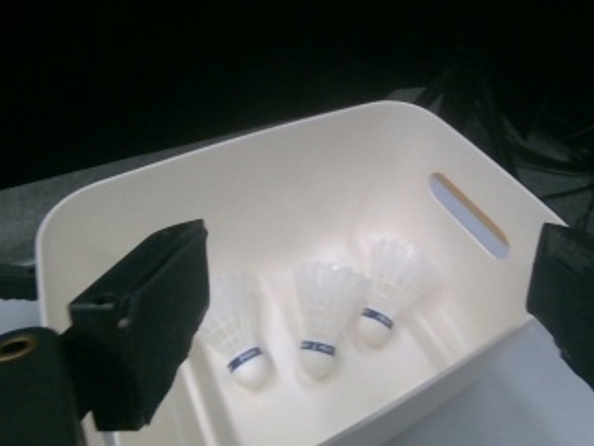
What's the 3D distance the spot at pixel (231, 60) to the spot at pixel (273, 67) in inches? Format: JSON -> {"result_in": 5.3}
What's farther from the viewpoint: the spot at pixel (351, 400) or the spot at pixel (210, 119)? Format: JSON -> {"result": "spot at pixel (210, 119)"}
The spot at pixel (457, 238): less than 5 inches from camera? Format: JSON -> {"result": false}
